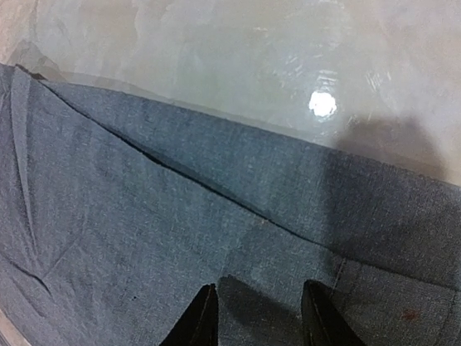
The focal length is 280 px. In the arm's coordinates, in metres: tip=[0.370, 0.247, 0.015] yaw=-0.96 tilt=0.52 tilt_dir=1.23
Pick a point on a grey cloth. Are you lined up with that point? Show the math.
Grey cloth: pixel (133, 202)
Spot straight below the gripper: (260, 297)
Gap right in the image ≈ -0.056 m
Gap up in the image ≈ 0.032 m
Image right, in the arm's axes = (cos(yaw), sin(yaw)) = (cos(-0.96), sin(-0.96)) = (0.574, -0.819)
Image up, in the arm's axes = (-sin(yaw), cos(yaw)) = (0.819, 0.574)
Move = gap right × image right + gap up × image up = -0.056 × (0.574, -0.819) + 0.032 × (0.819, 0.574) = (-0.006, 0.064) m
New position = tip + move = (0.370, 0.247) + (-0.006, 0.064) = (0.364, 0.311) m
Length of the move = √((-0.006)² + 0.064²) = 0.064 m
Lined up (within 0.02 m)? 0.064 ≥ 0.02, so no
